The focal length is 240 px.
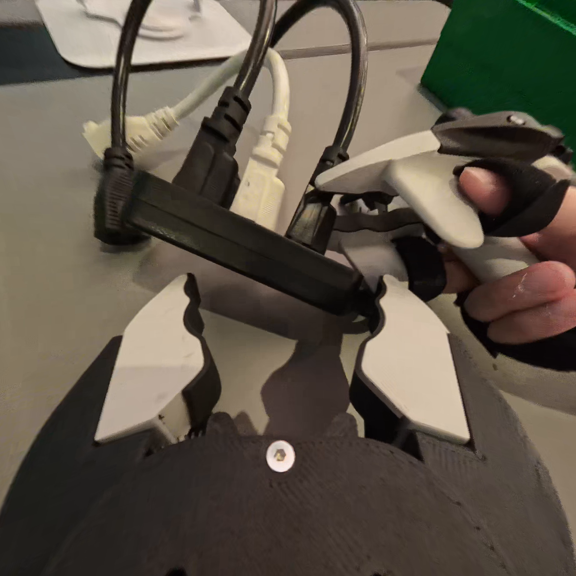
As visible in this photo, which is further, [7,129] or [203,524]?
[7,129]

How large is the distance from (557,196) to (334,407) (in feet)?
0.474

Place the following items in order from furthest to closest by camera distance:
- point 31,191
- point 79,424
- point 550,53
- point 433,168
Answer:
point 550,53 → point 31,191 → point 433,168 → point 79,424

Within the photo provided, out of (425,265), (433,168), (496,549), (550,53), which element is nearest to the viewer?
(496,549)

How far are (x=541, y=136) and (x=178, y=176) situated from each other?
16.7 cm

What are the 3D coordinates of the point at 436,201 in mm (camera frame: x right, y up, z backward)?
(62, 36, -100)

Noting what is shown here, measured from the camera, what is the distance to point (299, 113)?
0.277m

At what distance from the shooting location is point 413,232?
15.3 centimetres

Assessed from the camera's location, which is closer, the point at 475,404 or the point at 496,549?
the point at 496,549

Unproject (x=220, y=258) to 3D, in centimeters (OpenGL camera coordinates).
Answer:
(-3.0, 1.3, -10.7)

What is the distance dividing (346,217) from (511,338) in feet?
0.349

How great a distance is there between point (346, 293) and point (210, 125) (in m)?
0.100

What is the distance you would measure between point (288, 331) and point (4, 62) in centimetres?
37.3

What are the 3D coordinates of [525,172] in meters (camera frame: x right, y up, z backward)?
(0.095, 0.046, -0.097)

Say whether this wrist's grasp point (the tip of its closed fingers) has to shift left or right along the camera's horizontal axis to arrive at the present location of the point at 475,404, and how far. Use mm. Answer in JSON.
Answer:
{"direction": "right", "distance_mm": 49}

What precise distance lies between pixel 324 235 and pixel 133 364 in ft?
0.315

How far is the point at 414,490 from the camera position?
0.045m

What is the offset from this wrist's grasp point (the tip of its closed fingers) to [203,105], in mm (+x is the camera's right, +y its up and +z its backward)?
(-89, 183, -110)

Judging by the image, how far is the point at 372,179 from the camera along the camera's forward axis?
113mm

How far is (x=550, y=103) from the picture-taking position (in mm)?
259

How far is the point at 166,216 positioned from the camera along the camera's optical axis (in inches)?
4.05

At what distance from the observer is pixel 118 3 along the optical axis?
30.2 centimetres

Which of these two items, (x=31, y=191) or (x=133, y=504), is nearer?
(x=133, y=504)

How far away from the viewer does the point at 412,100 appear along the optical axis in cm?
33.3

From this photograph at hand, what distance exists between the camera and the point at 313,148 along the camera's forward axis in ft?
0.831

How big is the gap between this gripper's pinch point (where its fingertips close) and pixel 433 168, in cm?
8.7

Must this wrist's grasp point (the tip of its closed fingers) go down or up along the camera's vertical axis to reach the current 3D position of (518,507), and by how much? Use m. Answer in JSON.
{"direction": "down", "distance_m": 0.051}
